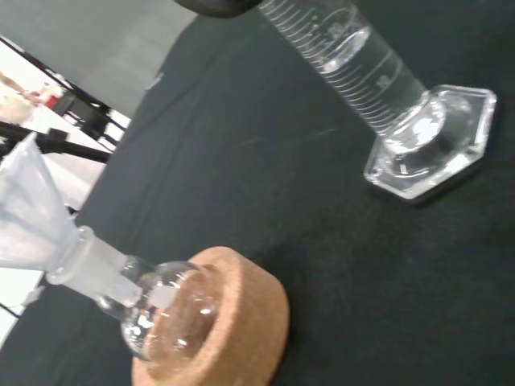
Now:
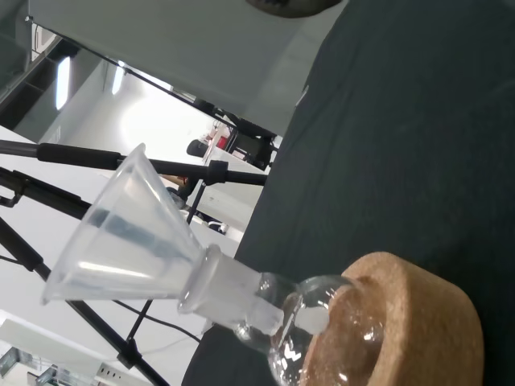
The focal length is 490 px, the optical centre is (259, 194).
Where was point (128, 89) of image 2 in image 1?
out of view
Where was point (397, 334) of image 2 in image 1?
[230, 309]
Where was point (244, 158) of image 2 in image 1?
[75, 124]
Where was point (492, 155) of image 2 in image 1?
[311, 180]
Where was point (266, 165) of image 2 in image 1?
[100, 136]
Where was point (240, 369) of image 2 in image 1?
[67, 340]
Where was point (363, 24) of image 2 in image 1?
[222, 30]
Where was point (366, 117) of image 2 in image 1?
[217, 122]
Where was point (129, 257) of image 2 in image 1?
[15, 233]
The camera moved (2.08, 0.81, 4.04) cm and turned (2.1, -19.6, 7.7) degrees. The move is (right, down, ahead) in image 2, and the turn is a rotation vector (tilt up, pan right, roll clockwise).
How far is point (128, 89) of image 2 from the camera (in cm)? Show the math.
In image 1: out of view, so can't triangulate
Depth ≈ 523.9 cm
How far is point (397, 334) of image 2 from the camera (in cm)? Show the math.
In image 1: (230, 309)
Lens distortion: small
With the camera's turn undone = (230, 309) rotated by (-2.1, 19.6, -7.7) degrees = (420, 325)
Shift in x = 420 - 397 = 23 px
Pixels from centre = 420 - 259 = 161 px
Depth = (focal length × move right - pixels from centre × move ahead) / shift = (490 × 2.08 - 161 × 4.04) / 23 = (1019.2 - 650.44) / 23 = 368.76 / 23 = 16.0 cm
